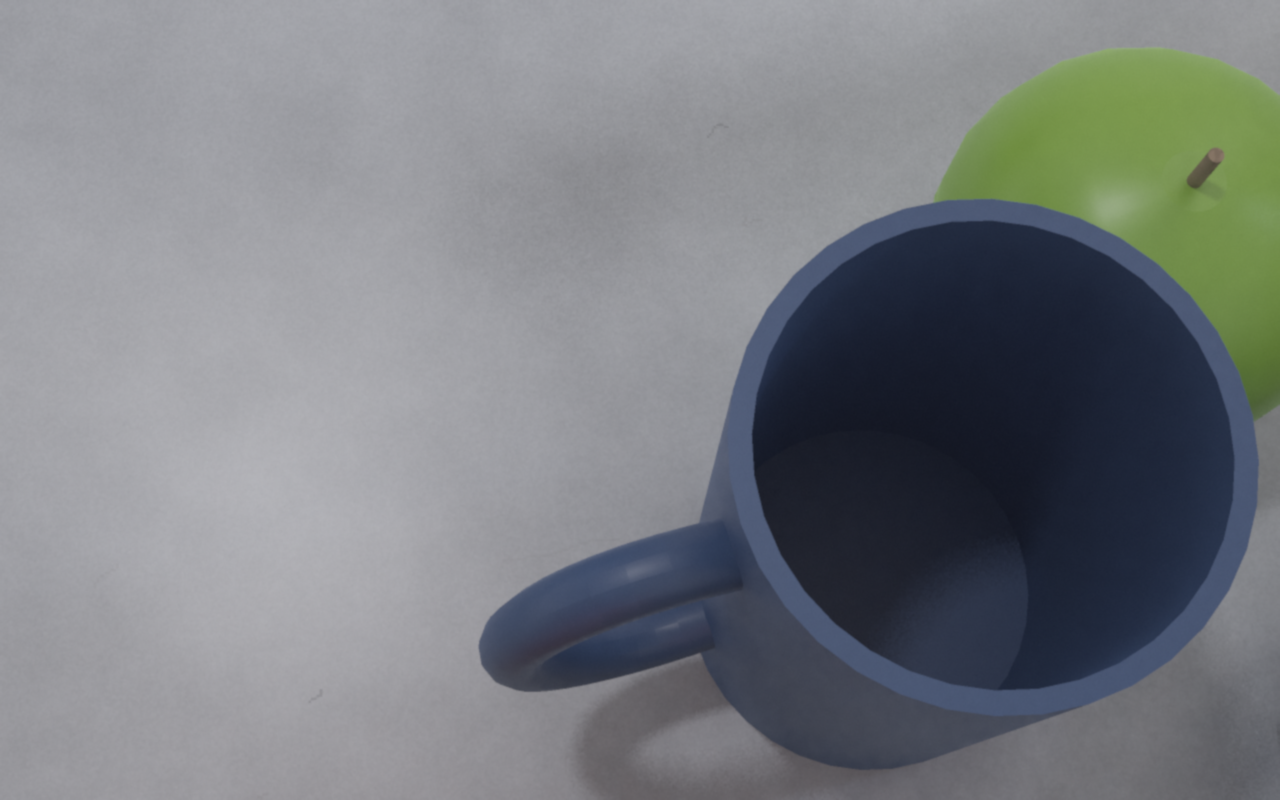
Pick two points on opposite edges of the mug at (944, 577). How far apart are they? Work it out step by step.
Actual size ≈ 5.7 cm
Endpoints: (733, 389), (1087, 704)
Apparent size = sqrt((1087 - 733)^2 + (704 - 389)^2) = 474 px
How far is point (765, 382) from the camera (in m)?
0.236
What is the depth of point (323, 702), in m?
0.311
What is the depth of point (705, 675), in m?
0.313
